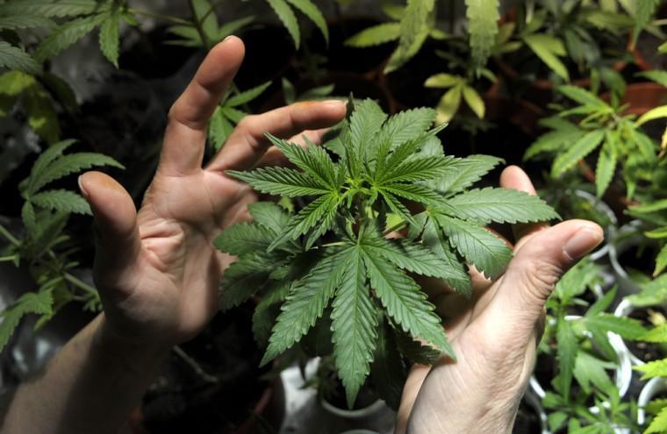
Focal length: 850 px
> What distance is there between the spot at (247, 146) and the marijuana plant at (360, 247)? Report lengths in centimetres. Round it. Answer in JSON.
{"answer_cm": 14}
> Say whether the marijuana plant at (360, 247) is located less than 75 centimetres from the camera that shot this. Answer in JSON.
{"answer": true}
> Quick one: depth of the green leaflet at (354, 327)? Report lengths in centimetres. Round it. Answer in JSON.
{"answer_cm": 43}
